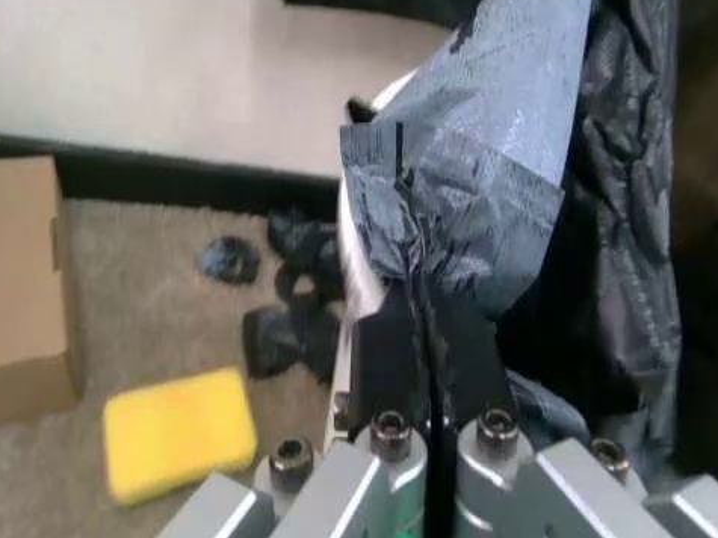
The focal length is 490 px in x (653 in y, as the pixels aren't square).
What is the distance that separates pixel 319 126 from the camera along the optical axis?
1.789 ft

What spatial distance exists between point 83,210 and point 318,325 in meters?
0.273

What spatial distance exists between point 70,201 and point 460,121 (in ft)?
1.760

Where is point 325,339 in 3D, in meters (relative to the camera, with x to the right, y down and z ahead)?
(-0.034, 0.055, 0.507)

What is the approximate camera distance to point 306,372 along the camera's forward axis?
49.4 cm

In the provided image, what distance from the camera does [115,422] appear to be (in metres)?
0.402

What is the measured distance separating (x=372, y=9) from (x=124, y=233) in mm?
317

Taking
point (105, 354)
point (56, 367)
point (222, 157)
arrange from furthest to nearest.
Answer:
1. point (222, 157)
2. point (105, 354)
3. point (56, 367)

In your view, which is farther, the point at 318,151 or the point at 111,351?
the point at 318,151

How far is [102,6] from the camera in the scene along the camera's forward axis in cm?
44.4

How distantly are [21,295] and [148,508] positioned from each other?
0.544 feet

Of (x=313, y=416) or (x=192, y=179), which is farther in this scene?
(x=192, y=179)

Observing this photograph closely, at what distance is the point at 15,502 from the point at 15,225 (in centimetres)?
17.9

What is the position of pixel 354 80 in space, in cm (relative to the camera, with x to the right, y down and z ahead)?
(-0.4, -14.7, 52.2)

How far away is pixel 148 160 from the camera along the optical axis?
53.6cm

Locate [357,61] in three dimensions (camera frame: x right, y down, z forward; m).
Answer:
(-0.001, -0.159, 0.510)

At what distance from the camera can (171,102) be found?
50.4cm

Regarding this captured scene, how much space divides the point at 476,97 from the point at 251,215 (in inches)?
19.30

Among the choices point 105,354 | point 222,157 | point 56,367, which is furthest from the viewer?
point 222,157

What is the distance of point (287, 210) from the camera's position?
59.6cm

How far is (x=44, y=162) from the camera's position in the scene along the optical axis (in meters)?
0.482

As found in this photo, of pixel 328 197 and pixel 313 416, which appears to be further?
pixel 328 197

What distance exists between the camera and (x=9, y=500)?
363 millimetres
